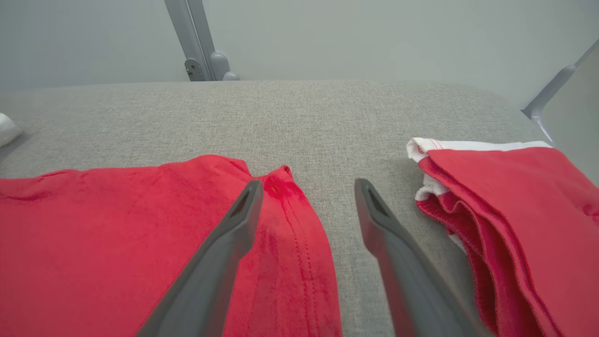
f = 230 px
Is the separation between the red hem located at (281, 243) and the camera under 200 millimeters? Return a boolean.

true

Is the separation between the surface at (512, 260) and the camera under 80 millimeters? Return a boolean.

false

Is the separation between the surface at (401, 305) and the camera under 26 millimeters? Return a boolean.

false

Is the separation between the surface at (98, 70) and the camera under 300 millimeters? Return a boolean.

false

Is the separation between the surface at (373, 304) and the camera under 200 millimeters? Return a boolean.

true

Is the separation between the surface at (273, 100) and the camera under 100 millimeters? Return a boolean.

false

